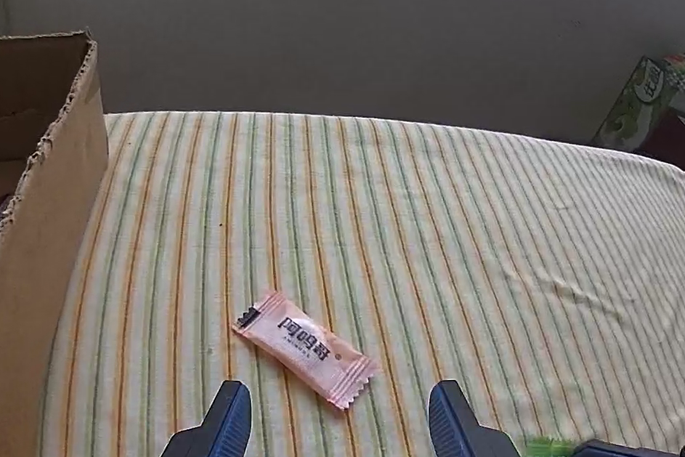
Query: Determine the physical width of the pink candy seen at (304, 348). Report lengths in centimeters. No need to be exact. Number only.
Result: 2
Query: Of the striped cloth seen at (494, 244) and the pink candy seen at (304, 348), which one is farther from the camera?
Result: striped cloth
